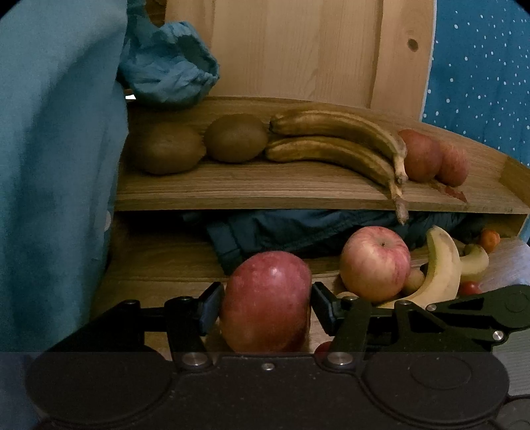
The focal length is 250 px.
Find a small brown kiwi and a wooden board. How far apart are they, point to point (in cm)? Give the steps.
Small brown kiwi: pixel (236, 138), depth: about 22.1 cm
Wooden board: pixel (264, 184), depth: about 21.4 cm
Difference in the image plane: about 5.3 cm
Depth difference = 22.1 - 21.4 = 0.7 cm
Total distance = sqrt(difference in the image plane^2 + depth difference^2) = sqrt(5.3^2 + 0.7^2) = 5.3 cm
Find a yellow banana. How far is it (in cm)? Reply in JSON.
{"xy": [348, 126], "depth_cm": 23.6}
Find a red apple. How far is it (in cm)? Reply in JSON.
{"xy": [374, 268], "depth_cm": 16.8}
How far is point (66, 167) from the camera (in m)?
0.101
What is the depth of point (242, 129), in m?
0.222
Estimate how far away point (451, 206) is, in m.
0.232
